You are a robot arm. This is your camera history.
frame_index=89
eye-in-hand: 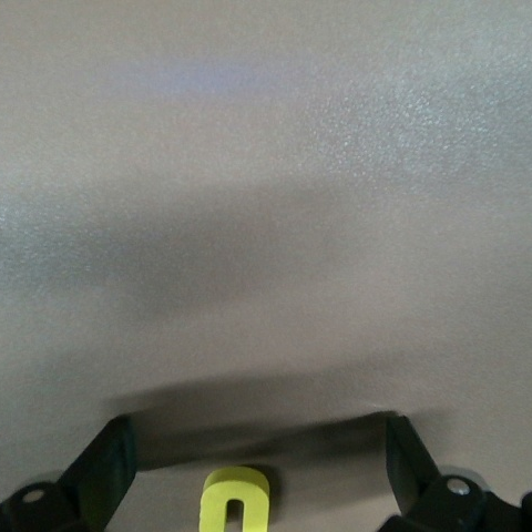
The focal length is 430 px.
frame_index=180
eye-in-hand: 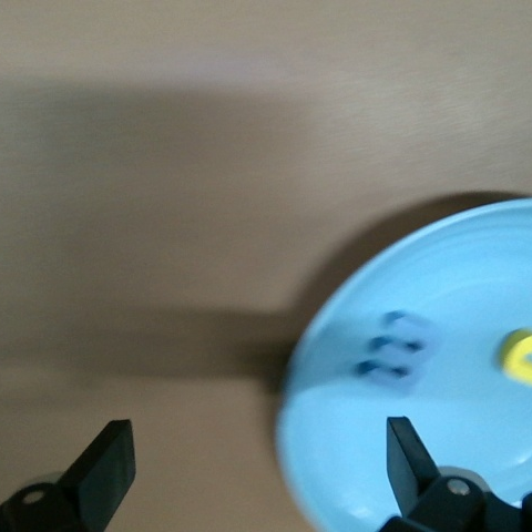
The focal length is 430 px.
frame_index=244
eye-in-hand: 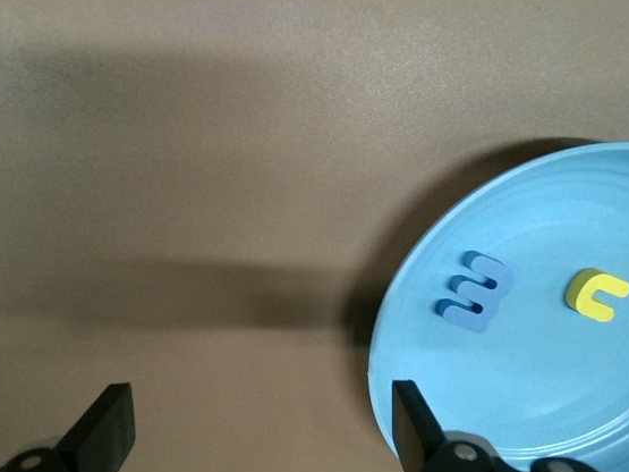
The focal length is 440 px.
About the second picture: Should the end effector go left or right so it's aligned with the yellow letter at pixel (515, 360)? right
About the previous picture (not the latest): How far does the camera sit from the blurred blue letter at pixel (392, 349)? approximately 19.2 cm
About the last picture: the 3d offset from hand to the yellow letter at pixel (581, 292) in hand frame 15.2 cm to the right; 2.3 cm up; 4.9 cm forward
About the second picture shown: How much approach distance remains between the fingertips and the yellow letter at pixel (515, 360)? approximately 3.2 cm
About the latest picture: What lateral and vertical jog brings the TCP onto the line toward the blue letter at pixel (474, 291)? 9.8 cm to the right; 2.4 cm up
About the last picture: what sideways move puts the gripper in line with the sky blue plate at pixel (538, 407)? 14.6 cm to the right
